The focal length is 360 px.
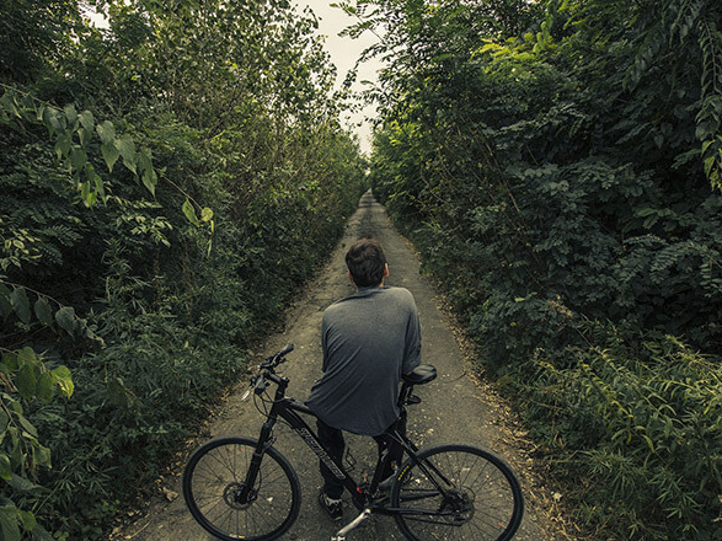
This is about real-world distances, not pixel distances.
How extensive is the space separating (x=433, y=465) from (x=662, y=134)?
3403 millimetres

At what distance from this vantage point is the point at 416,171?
35.3ft

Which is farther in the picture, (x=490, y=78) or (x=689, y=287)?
(x=490, y=78)

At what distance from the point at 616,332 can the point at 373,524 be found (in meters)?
2.76

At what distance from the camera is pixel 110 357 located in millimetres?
2830

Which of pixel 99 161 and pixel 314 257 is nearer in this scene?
pixel 99 161

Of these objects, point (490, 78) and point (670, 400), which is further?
point (490, 78)

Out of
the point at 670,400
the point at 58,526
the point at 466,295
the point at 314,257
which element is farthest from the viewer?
the point at 314,257

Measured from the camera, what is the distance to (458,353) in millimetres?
5414

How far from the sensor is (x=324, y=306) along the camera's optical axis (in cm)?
723

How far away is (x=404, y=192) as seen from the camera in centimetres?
1055

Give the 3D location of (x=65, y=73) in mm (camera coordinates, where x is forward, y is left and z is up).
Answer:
(3599, 3103, 2070)

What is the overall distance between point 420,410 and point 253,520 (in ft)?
6.77

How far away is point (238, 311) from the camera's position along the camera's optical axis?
5145 mm

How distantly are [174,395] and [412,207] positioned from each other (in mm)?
12701

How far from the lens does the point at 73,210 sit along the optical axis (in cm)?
311

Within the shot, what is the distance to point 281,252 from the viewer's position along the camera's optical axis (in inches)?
295

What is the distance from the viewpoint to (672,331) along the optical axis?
11.1 ft

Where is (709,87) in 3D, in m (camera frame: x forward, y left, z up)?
(3.11, -2.78, 1.47)

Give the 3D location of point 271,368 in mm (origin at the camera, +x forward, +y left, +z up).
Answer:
(2215, 565, -606)

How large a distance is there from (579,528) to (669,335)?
176 cm

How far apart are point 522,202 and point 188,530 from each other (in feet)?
14.9

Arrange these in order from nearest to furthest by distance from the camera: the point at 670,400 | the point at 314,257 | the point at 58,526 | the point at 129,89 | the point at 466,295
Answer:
1. the point at 58,526
2. the point at 670,400
3. the point at 129,89
4. the point at 466,295
5. the point at 314,257
